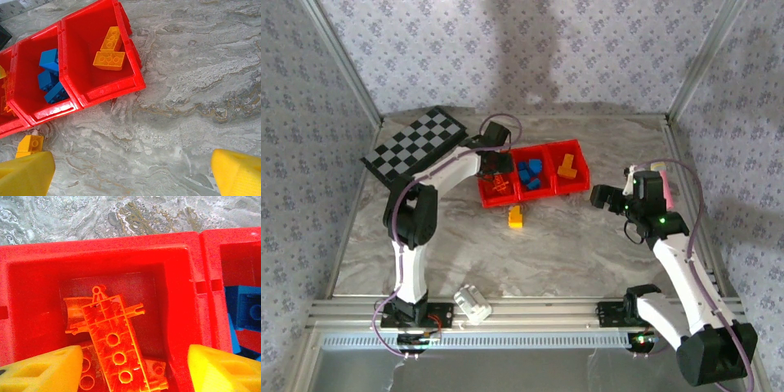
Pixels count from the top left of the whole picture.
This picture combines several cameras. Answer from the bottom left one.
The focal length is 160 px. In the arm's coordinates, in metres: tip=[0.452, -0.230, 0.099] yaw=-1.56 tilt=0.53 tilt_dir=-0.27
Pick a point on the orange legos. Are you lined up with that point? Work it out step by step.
Orange legos: at (112, 339)
Spot straight below the gripper: (128, 342)
Error right in the picture ≈ -0.013 m
Error up in the picture ≈ 0.002 m
Picture right, in the arm's axes = (cos(yaw), sin(yaw)) = (cos(-1.56), sin(-1.56)) = (0.011, -1.000)
Picture up, in the arm's axes = (-sin(yaw), cos(yaw)) = (1.000, 0.011)
Move = error right × picture right + error up × picture up = -0.013 × (0.011, -1.000) + 0.002 × (1.000, 0.011) = (0.002, 0.013) m
New position = tip + move = (0.452, -0.230) + (0.002, 0.013) = (0.454, -0.217) m
Distance to move = √(0.002² + 0.013²) = 0.013 m
Lined up (within 0.02 m)? 0.013 < 0.02, so yes
